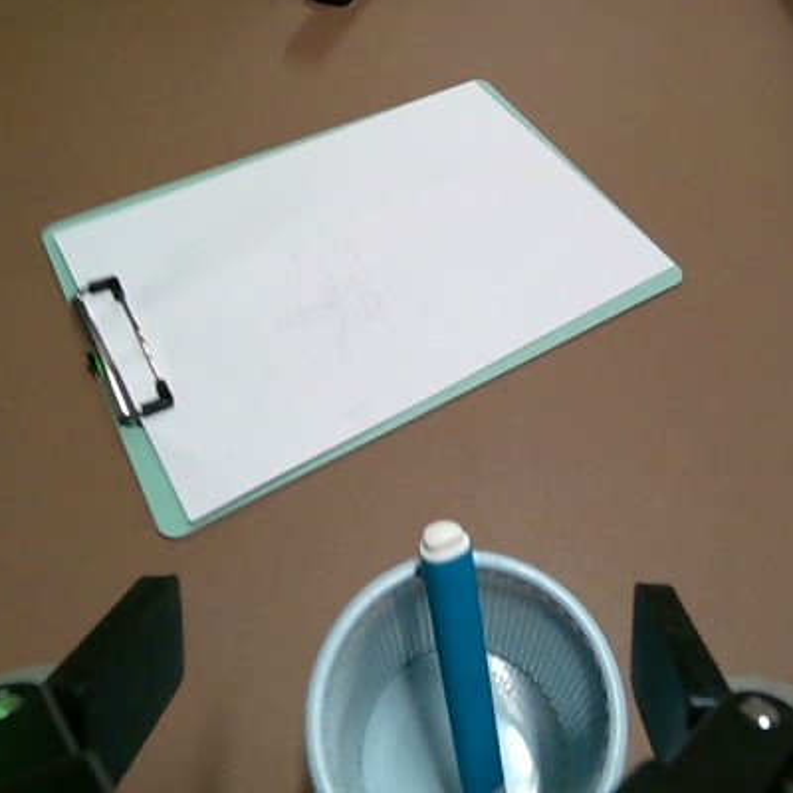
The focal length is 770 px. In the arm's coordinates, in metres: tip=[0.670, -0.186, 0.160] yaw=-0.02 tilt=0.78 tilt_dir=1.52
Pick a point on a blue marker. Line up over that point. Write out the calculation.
Blue marker: at (449, 569)
Going straight down, the gripper lands at: (424, 732)
Gap right in the picture ~ 0.007 m
Gap up in the picture ~ 0.025 m
Picture right, in the arm's axes = (cos(yaw), sin(yaw)) = (cos(-0.02), sin(-0.02)) = (1.000, -0.020)
Picture up, in the arm's axes = (-sin(yaw), cos(yaw)) = (0.020, 1.000)
Move = gap right * picture right + gap up * picture up = 0.007 * (1.000, -0.020) + 0.025 * (0.020, 1.000) = (0.007, 0.025) m
Target = tip + move = (0.670, -0.186) + (0.007, 0.025) = (0.677, -0.161) m
Length of the move = sqrt(0.007**2 + 0.025**2) = 0.026 m
Lined up before the move (within 0.02 m)? 0.026 >= 0.02, so no
